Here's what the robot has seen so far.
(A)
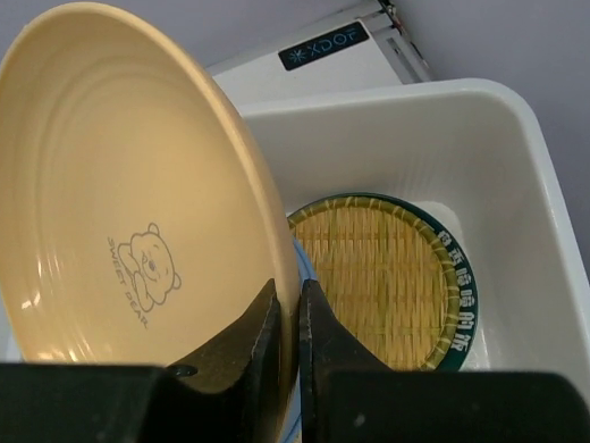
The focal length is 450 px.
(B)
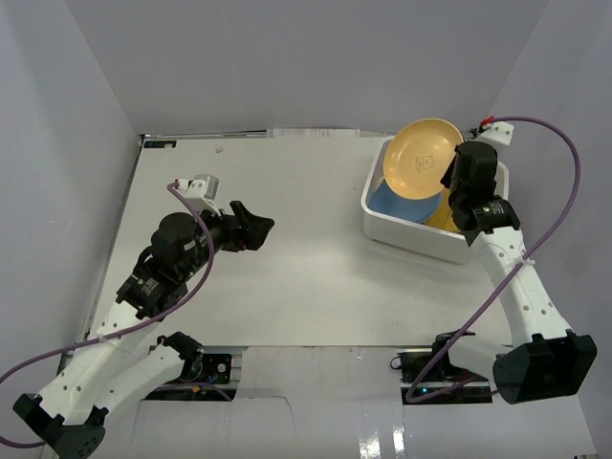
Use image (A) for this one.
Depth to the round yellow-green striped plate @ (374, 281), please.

37.4 cm

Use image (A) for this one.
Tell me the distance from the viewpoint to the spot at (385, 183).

40.7 cm

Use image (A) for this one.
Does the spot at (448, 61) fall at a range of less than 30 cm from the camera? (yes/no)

no

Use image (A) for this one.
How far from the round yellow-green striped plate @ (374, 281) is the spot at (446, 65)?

28.4 cm

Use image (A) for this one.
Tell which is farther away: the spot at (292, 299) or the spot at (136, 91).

the spot at (136, 91)

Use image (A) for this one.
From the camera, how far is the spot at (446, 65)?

50.7 cm

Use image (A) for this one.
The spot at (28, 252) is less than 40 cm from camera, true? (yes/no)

yes

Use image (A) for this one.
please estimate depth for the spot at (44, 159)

21.7 cm

